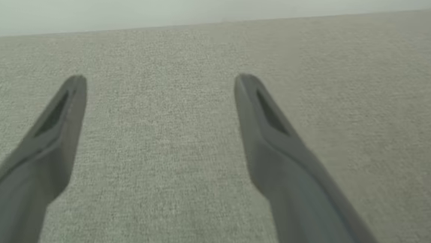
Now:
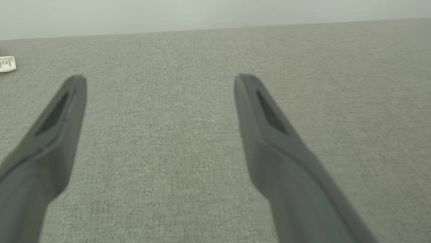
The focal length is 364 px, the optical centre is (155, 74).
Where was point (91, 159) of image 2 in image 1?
hidden
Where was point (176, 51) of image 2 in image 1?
[143, 53]
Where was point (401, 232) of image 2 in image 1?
out of view
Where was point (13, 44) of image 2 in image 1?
out of view
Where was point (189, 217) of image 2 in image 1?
out of view
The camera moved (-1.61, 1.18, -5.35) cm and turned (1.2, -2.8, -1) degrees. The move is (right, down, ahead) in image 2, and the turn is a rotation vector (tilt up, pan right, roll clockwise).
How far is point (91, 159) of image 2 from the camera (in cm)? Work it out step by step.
In image 1: hidden, so can't triangulate
Depth: about 25.1 cm
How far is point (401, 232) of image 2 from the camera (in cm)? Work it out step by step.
In image 1: out of view, so can't triangulate
Depth: about 19.1 cm
